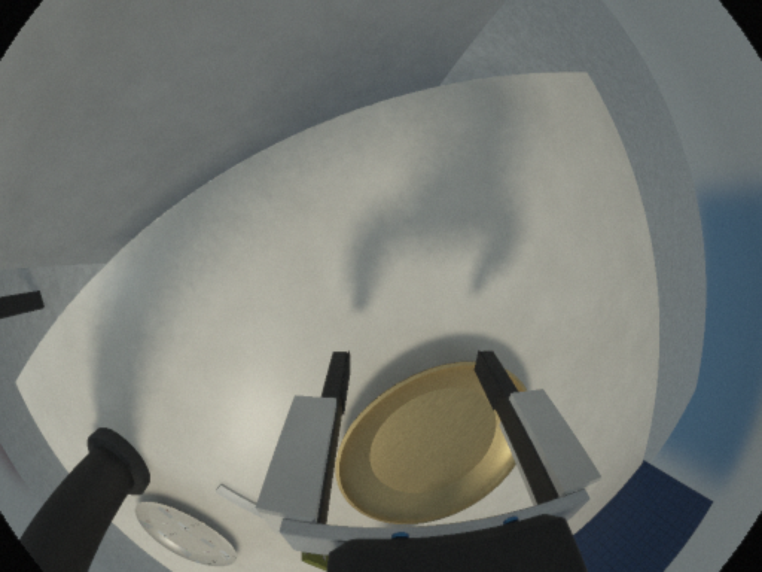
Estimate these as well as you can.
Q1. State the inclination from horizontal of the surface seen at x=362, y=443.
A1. 25°.

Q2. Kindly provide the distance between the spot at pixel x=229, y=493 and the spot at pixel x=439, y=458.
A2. 8.8 inches.

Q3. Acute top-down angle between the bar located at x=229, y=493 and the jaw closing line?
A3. 40°.

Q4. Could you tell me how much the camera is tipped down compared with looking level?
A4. 78°.

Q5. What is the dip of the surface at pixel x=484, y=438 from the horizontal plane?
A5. 0°.

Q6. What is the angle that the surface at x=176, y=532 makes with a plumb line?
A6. 90°.

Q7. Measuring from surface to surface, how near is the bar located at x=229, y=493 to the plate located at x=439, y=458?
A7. 3.7 inches.

